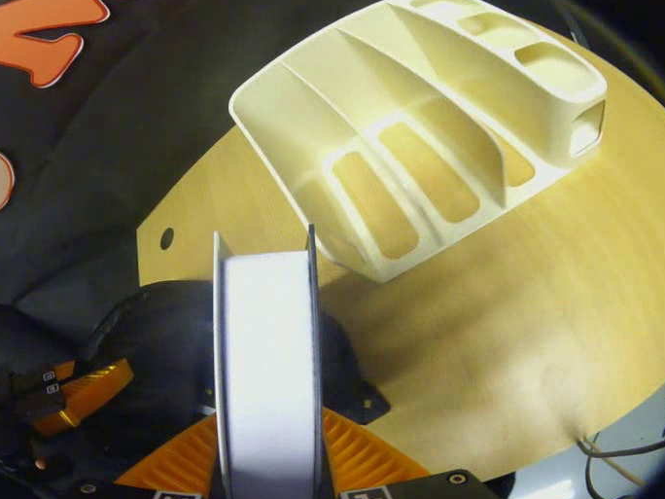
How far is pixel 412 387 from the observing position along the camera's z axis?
297 mm

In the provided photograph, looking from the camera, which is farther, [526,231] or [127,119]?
[127,119]

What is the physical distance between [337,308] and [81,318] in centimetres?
95.0

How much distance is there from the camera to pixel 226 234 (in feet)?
1.730

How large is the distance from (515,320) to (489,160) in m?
0.202

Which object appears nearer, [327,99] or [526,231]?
[526,231]

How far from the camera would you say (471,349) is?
282 mm

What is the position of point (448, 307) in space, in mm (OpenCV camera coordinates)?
(124, 64, 307)

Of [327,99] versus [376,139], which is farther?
[376,139]

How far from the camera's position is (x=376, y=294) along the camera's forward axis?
0.355 m

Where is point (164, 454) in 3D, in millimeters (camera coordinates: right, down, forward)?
(-58, 86, 78)

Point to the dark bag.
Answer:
(152, 345)

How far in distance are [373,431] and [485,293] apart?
0.209m

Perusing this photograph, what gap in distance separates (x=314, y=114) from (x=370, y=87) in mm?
86

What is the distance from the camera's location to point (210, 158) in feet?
2.063

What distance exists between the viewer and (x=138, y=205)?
2.205ft

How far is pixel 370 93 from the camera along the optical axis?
36.1 cm

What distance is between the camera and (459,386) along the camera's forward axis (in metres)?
0.274
